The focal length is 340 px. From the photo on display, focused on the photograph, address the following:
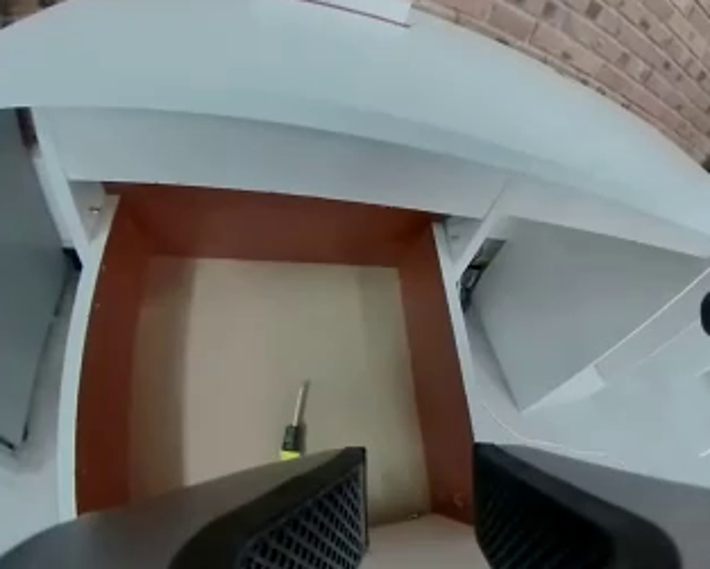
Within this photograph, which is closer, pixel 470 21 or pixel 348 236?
pixel 348 236

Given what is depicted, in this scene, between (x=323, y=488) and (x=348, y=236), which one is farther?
(x=348, y=236)

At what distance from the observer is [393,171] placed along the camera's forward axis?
0.722 ft

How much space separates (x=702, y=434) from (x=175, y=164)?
1.906 m

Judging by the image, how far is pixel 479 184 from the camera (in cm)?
23.6

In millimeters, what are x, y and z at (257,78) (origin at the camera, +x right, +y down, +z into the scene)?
(-42, -84, 128)

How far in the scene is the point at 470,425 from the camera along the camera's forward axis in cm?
24.9

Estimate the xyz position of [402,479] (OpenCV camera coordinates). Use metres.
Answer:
(0.042, 0.192, 0.307)

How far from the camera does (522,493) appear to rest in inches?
2.69

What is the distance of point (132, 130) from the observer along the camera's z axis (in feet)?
0.568

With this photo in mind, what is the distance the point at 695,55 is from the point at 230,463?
1423 millimetres

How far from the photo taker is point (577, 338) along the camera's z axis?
699 millimetres

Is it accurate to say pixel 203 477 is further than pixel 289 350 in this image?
No

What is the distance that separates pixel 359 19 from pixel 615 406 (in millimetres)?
1326

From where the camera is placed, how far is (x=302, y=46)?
17.4 centimetres

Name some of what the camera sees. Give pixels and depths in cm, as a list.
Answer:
- screwdriver (296, 425): 30.3 cm

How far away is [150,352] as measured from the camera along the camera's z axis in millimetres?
303

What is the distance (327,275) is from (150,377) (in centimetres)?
20.3
